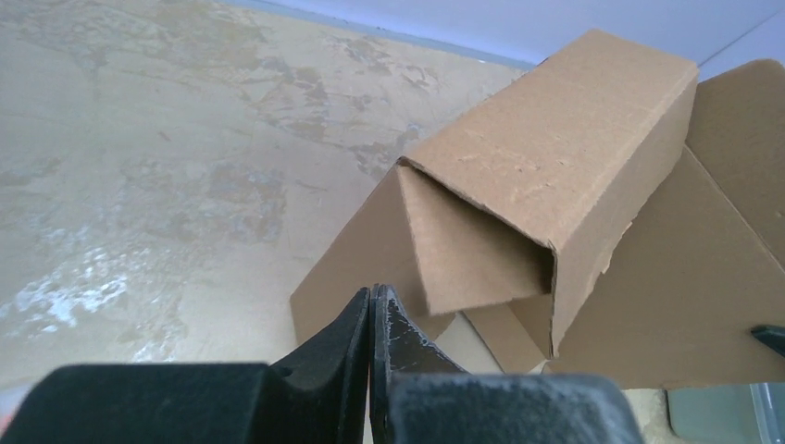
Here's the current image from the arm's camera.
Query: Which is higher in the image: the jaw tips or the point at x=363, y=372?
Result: the jaw tips
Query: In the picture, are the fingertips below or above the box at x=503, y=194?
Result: below
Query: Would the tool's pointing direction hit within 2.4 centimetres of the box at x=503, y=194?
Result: nope
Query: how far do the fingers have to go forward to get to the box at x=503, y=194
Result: 1.9 centimetres
